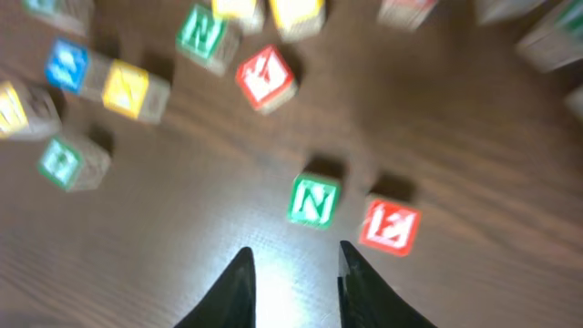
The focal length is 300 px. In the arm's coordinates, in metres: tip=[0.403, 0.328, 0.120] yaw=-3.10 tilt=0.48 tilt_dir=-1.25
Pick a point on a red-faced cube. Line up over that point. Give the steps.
Red-faced cube: pixel (392, 221)
Going straight down, the gripper lands at: (310, 220)
Error right in the image ≈ 0.052 m
Error up in the image ≈ 0.001 m
Image right, in the arm's axes = (cos(yaw), sin(yaw)) = (cos(-3.10), sin(-3.10)) = (-0.999, -0.042)
Image up, in the arm's axes = (-sin(yaw), cos(yaw)) = (0.042, -0.999)
Move = error right × image right + error up × image up = 0.052 × (-0.999, -0.042) + 0.001 × (0.042, -0.999) = (-0.052, -0.003) m
Target = tip + move = (0.403, 0.328) + (-0.052, -0.003) = (0.351, 0.325) m
Length of the move = √((-0.052)² + (-0.003)²) = 0.052 m
Lined up already (within 0.02 m)? 0.052 ≥ 0.02, so no
